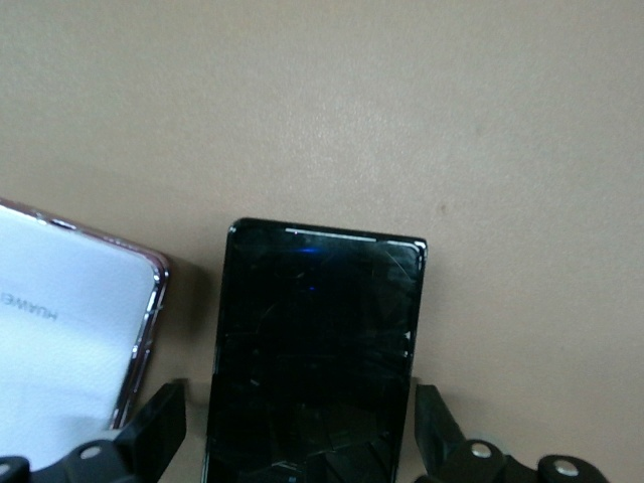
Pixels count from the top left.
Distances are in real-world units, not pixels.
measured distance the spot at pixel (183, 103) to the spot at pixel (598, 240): 16.3 cm.
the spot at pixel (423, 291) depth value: 14.8 cm.
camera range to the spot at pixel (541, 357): 15.1 cm.
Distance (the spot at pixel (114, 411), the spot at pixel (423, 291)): 11.8 cm.
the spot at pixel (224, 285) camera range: 13.3 cm.
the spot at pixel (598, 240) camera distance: 14.8 cm.
